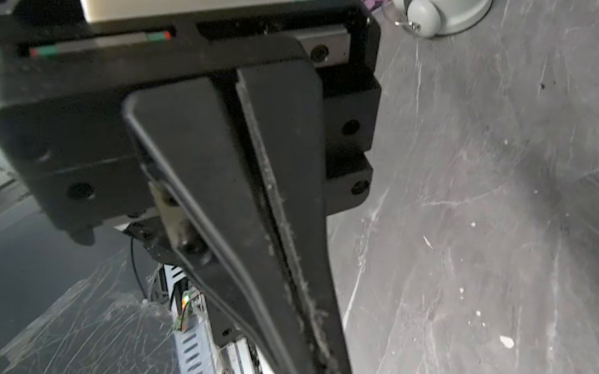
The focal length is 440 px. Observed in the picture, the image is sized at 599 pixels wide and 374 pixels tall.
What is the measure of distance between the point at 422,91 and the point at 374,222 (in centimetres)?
18.3

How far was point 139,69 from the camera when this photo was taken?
0.361 ft

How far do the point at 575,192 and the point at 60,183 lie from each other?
1.445ft

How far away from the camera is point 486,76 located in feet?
1.72

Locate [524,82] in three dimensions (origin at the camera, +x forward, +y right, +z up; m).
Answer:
(0.497, 0.273, 0.119)

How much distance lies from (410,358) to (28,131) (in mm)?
372

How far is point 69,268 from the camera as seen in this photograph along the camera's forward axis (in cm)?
65.0

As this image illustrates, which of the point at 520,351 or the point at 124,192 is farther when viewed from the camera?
the point at 520,351

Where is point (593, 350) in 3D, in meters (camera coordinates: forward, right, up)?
(0.330, 0.254, -0.133)

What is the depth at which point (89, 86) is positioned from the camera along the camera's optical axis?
0.11 metres

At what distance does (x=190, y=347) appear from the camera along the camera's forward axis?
0.51 metres

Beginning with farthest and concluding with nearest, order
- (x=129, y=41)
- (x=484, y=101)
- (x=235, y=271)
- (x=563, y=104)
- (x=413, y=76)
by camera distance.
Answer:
(x=413, y=76) > (x=484, y=101) > (x=563, y=104) > (x=129, y=41) > (x=235, y=271)

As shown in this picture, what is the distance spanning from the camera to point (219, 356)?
0.48m

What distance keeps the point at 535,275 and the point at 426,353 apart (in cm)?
12.6

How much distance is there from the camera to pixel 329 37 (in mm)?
134

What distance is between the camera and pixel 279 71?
0.11 m

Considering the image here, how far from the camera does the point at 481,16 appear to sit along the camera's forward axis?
1.891 feet

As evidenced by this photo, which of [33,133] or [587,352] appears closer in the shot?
[33,133]

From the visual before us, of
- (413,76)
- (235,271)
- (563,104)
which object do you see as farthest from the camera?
(413,76)

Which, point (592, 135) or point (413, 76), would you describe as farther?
point (413, 76)

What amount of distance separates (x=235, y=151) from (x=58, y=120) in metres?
0.04

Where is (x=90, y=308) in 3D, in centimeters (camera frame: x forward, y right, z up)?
(59.8, -25.2, -14.5)

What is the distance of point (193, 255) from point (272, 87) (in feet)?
0.18
